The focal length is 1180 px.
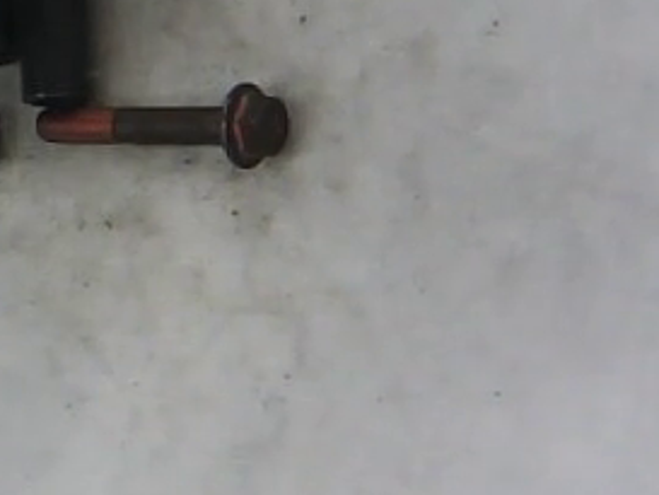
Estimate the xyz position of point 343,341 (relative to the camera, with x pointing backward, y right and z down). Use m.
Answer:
(-0.286, 0.003, 0.023)

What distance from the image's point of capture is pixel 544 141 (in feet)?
0.875

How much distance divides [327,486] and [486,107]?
0.320 ft

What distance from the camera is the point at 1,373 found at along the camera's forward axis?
0.330m

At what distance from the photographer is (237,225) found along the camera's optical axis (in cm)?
29.8

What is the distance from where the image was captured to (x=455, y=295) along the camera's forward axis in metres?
0.274

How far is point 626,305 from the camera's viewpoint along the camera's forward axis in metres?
0.259

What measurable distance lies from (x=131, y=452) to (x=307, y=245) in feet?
0.250

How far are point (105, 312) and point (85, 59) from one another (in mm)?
68

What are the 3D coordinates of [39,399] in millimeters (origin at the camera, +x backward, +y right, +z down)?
(-324, -81, 43)

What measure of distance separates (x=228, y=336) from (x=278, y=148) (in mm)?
50

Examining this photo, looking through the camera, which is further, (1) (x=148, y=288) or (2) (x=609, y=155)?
(1) (x=148, y=288)

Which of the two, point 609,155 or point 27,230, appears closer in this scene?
point 609,155

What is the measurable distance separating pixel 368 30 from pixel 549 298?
76 mm

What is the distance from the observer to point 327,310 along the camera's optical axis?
0.945 feet

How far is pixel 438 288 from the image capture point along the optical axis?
276 millimetres

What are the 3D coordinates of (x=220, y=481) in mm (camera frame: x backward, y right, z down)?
(-300, -28, 60)

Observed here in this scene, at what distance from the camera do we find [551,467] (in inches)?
10.40

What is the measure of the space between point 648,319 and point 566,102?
50 millimetres

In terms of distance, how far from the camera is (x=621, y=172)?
0.260 m
